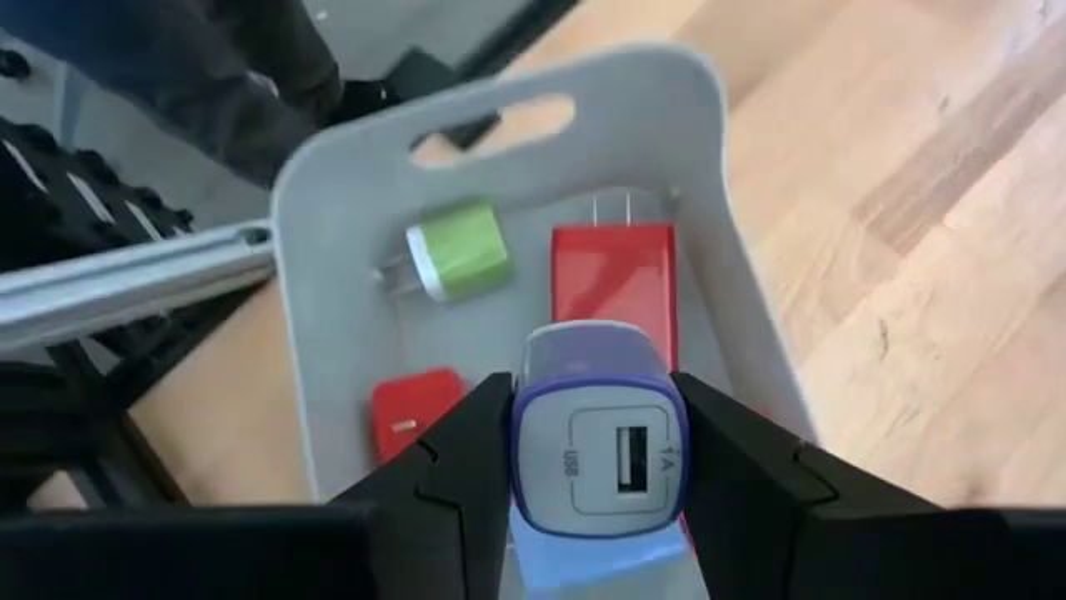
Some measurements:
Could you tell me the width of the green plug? Just about 3.5 cm.
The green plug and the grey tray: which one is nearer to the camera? It's the grey tray.
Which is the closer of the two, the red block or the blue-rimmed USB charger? The blue-rimmed USB charger.
